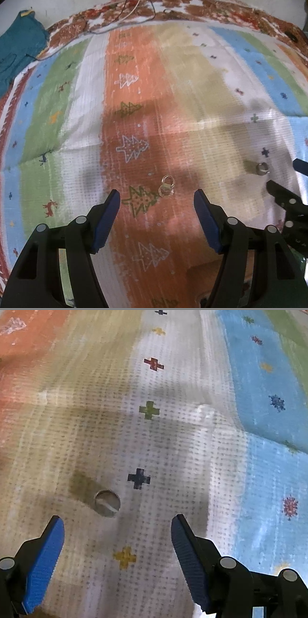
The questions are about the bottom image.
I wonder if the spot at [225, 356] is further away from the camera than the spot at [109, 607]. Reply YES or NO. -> YES
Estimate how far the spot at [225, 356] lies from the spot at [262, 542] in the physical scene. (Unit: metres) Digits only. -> 0.193
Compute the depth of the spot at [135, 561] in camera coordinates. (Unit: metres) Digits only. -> 0.139
